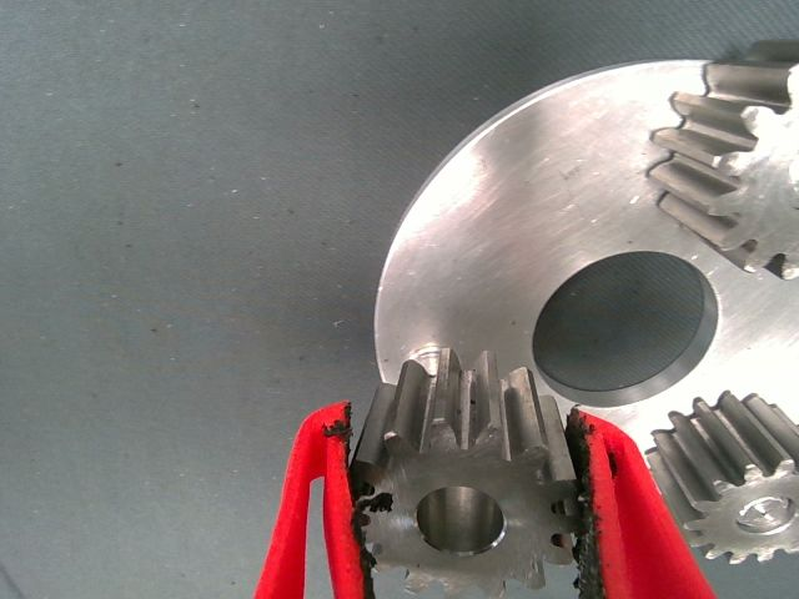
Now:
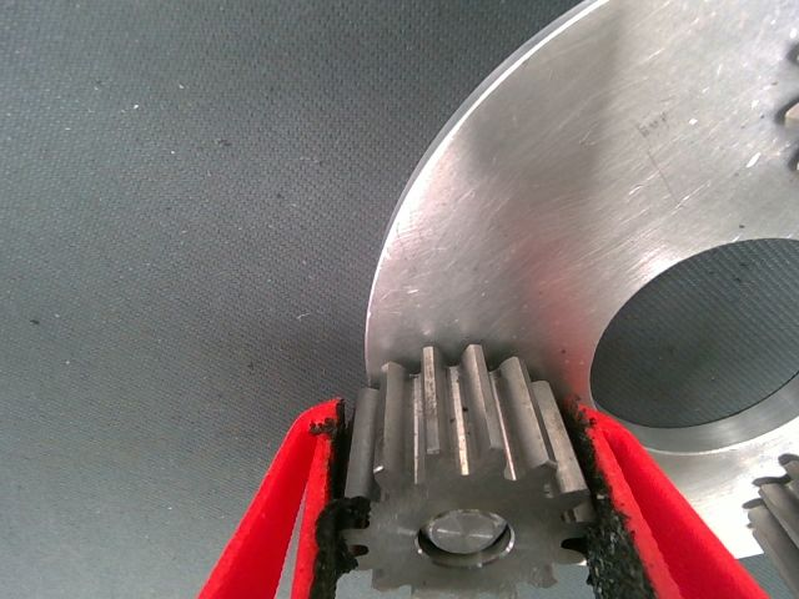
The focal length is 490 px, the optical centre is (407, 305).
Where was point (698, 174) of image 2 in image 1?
[599, 201]
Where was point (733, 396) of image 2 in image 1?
[638, 368]
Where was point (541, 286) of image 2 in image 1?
[493, 272]
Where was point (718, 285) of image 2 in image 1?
[621, 281]
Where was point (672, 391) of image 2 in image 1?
[592, 361]
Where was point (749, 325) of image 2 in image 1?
[645, 312]
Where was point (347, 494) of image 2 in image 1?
on the gripper
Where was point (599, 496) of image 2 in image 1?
on the gripper
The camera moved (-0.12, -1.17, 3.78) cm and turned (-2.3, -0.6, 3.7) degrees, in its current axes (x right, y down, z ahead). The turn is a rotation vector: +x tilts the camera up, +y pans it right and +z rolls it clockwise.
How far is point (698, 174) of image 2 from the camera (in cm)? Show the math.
In image 1: (599, 201)
Lens distortion: small
Without the rotation = (599, 201) rotated by (2.3, 0.6, -3.7) degrees = (599, 167)
Shift in x = 599 - 698 = -99 px
Pixels from centre = 599 - 407 = 192 px
Depth = (focal length * move right - pixels from centre * move ahead) / shift = (490 * (-0.12) - 192 * 3.78) / (-99) = (-58.8 - 725.76) / (-99) = -784.56 / (-99) = 7.9 cm
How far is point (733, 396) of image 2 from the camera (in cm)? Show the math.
In image 1: (638, 368)
Lens distortion: small
Without the rotation = (638, 368) rotated by (2.3, 0.6, -3.7) degrees = (646, 333)
Shift in x = 646 - 733 = -87 px
Pixels from centre = 646 - 407 = 239 px
Depth = (focal length * move right - pixels from centre * move ahead) / shift = (490 * (-0.12) - 239 * 3.78) / (-87) = (-58.8 - 903.42) / (-87) = -962.22 / (-87) = 11.1 cm
